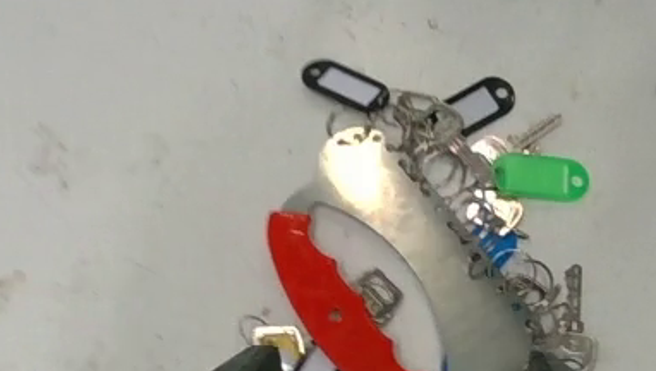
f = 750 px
Calculate the distance from the spot at (340, 313) to the green tag at (541, 177). Measure in centimeters.
Answer: 12 cm
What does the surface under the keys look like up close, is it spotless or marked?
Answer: It is a pale surface marked with faint brownish smudges.
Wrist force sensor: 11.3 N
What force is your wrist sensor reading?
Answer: 11.3 N
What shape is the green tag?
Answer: It is a flat rectangle with rounded corners and a small hole near one end.
For my depth test, please say which of the spot at (569, 325) and the spot at (179, 186) is the farther object.
Answer: The spot at (179, 186)
Please identify which of the spot at (340, 313) and the spot at (588, 6) is nearest the camera.
Answer: The spot at (340, 313)
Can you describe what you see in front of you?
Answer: I see a pile of keys and metal rings with colored tags on a pale surface. Among them is a shiny metal piece, along with a red part that has a wavy edge.
